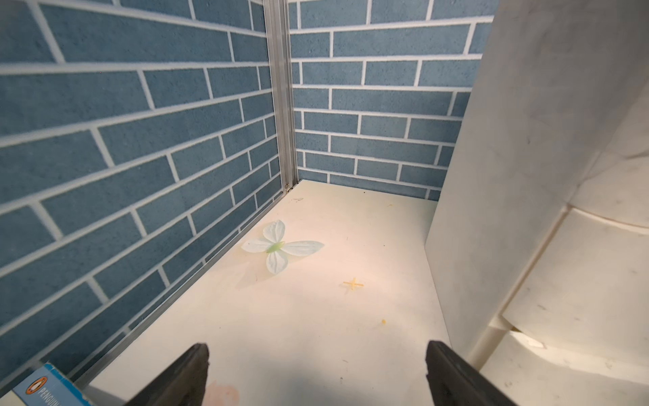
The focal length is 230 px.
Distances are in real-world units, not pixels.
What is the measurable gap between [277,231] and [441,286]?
24.3 cm

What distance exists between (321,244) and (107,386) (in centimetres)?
26.2

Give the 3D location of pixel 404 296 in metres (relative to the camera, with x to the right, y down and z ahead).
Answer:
(0.102, 0.085, 0.263)

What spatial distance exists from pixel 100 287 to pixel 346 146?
43.3 centimetres

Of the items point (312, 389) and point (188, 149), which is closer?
point (312, 389)

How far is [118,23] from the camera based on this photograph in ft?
0.70

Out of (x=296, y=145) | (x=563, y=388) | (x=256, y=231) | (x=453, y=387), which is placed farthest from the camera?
(x=296, y=145)

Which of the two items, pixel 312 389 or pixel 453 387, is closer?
pixel 453 387

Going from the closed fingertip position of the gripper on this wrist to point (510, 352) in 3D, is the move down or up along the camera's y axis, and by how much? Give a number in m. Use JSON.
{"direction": "down", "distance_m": 0.028}

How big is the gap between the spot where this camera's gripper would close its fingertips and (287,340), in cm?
14.8

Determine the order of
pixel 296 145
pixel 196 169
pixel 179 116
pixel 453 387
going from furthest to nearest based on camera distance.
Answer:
pixel 296 145
pixel 196 169
pixel 179 116
pixel 453 387

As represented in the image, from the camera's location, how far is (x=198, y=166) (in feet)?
1.07

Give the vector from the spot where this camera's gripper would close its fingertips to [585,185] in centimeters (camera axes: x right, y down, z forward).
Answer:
(12.1, -6.4, 0.7)

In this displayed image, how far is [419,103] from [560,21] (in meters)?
0.29

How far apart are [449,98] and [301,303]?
1.249 ft

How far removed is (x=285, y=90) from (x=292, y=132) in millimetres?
81

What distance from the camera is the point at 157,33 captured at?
24.5 cm

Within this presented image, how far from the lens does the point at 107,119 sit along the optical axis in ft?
0.72

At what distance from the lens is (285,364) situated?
8.14 inches

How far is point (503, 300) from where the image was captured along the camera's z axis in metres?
0.15

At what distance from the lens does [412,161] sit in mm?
441

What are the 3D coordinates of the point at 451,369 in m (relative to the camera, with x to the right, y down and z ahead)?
(0.045, 0.047, 0.075)

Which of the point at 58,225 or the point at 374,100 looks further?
the point at 374,100

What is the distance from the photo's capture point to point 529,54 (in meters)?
0.14

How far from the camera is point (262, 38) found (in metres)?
0.40

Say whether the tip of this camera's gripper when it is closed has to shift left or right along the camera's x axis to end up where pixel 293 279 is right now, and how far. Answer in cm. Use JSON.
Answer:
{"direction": "left", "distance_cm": 3.0}

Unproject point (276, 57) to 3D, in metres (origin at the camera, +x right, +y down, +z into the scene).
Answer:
(-0.075, -0.276, 0.419)
